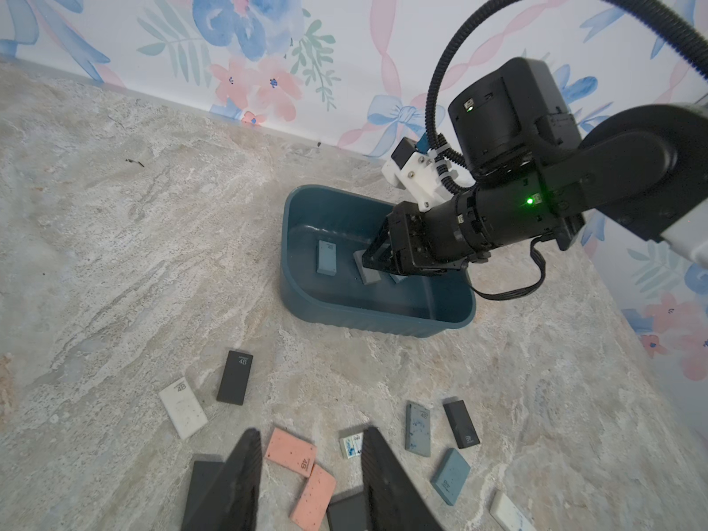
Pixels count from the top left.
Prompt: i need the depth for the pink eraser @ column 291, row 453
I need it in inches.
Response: Around 10.6 in.

